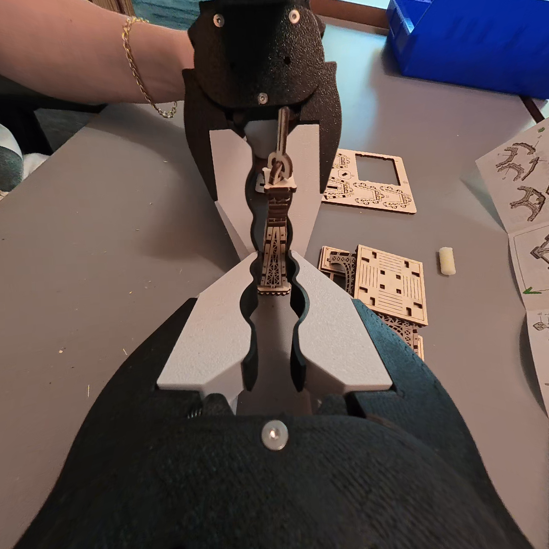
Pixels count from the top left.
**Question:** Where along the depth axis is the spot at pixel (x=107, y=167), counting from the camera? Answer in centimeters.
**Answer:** The depth is 22.7 cm.

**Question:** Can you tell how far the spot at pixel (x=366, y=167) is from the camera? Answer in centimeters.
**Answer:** Looks like 26.6 cm.

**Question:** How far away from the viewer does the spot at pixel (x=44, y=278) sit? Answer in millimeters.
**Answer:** It's 168 mm away.

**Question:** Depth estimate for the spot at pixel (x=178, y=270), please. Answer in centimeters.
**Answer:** The camera is 18.2 cm from the spot at pixel (x=178, y=270).

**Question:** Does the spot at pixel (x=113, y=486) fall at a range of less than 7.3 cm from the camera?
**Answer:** yes

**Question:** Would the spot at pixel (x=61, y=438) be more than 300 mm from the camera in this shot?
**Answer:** no

